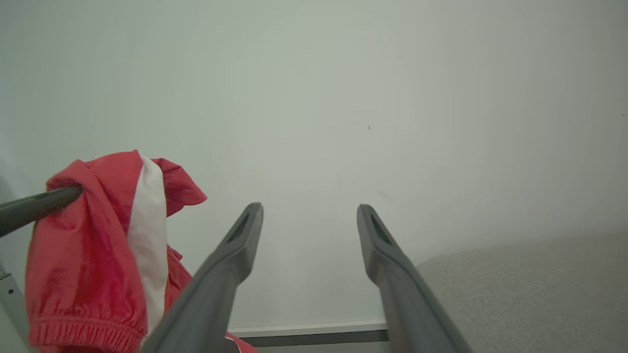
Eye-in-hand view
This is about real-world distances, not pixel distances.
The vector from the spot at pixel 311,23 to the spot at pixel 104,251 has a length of 0.53 meters.
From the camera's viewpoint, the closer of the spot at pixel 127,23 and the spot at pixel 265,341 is the spot at pixel 127,23.
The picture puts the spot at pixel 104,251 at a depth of 0.17 meters.
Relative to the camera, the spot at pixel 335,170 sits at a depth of 0.57 meters.
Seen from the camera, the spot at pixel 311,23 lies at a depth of 0.48 meters.
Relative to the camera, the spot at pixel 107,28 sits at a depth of 0.52 meters.
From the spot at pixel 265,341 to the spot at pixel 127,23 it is 0.90 meters.
